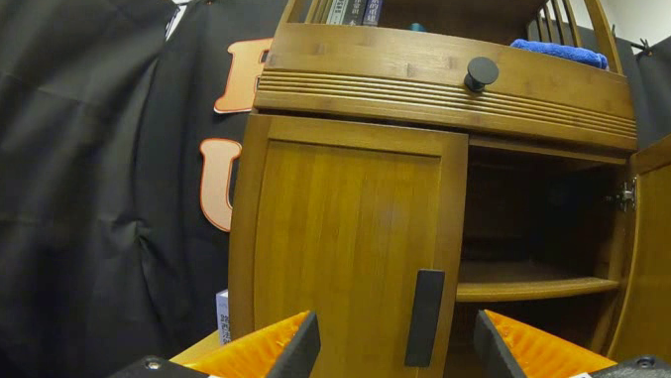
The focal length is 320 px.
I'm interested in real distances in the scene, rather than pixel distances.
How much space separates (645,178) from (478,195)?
1.297 ft

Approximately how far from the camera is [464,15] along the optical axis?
2.415ft

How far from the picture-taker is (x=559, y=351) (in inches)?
3.34

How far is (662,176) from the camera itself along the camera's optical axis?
23.3 cm

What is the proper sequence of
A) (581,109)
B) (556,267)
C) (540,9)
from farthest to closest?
(540,9), (556,267), (581,109)

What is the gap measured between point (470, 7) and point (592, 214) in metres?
0.711

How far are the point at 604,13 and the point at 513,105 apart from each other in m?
0.362

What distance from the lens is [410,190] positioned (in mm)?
352

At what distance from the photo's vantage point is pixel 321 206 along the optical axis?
363mm

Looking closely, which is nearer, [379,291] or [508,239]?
[379,291]

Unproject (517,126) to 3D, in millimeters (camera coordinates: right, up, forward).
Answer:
(221, 85, 334)

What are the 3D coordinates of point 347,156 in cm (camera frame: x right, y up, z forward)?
(1.3, 4.2, 36.2)

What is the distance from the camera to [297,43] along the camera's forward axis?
0.393 metres

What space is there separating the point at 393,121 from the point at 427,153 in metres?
0.060

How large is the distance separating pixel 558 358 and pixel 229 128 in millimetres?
1003

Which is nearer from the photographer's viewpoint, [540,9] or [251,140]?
[251,140]

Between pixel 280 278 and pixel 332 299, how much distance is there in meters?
0.066

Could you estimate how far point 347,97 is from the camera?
368mm

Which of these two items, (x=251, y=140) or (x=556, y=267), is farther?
(x=556, y=267)

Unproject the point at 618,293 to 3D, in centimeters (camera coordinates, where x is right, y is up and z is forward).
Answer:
(38.5, -18.7, 29.4)

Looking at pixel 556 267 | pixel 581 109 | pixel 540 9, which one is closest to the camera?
pixel 581 109

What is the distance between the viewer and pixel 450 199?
1.138 ft

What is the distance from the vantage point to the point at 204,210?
952 millimetres
